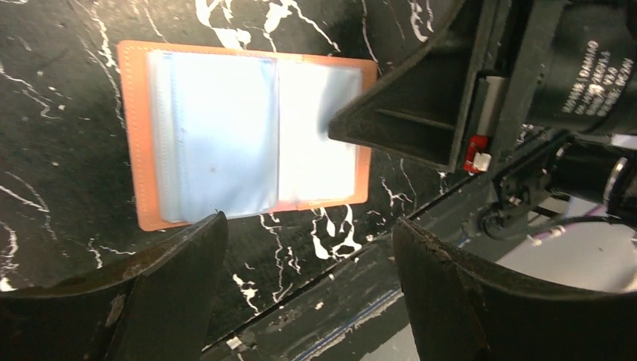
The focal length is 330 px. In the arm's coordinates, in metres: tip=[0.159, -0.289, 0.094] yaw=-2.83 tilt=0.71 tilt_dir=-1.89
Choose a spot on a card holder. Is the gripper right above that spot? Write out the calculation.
Card holder: at (226, 163)
Going straight down, the gripper lands at: (258, 179)
Offset right in the image ≈ -0.020 m
Offset up in the image ≈ 0.013 m
Image right, in the arm's axes = (cos(yaw), sin(yaw)) = (cos(-2.83), sin(-2.83)) = (-0.952, -0.307)
Image up, in the arm's axes = (-sin(yaw), cos(yaw)) = (0.307, -0.952)
Move = offset right · image right + offset up · image up = -0.020 · (-0.952, -0.307) + 0.013 · (0.307, -0.952) = (0.023, -0.006) m
New position = tip + move = (0.159, -0.289) + (0.023, -0.006) = (0.182, -0.295) m
Distance to move = √(0.023² + (-0.006)²) = 0.024 m
Lined up (within 0.02 m)? 0.024 ≥ 0.02, so no
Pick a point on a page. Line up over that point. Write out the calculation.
Page: at (319, 88)
Going straight down, the gripper lands at: (258, 179)
Offset right in the image ≈ 0.045 m
Offset up in the image ≈ 0.056 m
Image right, in the arm's axes = (cos(yaw), sin(yaw)) = (cos(-2.83), sin(-2.83)) = (-0.952, -0.307)
Image up, in the arm's axes = (-sin(yaw), cos(yaw)) = (0.307, -0.952)
Move = offset right · image right + offset up · image up = 0.045 · (-0.952, -0.307) + 0.056 · (0.307, -0.952) = (-0.026, -0.067) m
New position = tip + move = (0.159, -0.289) + (-0.026, -0.067) = (0.133, -0.356) m
Distance to move = √((-0.026)² + (-0.067)²) = 0.072 m
Lined up before moving (within 0.02 m)? 0.072 ≥ 0.02, so no
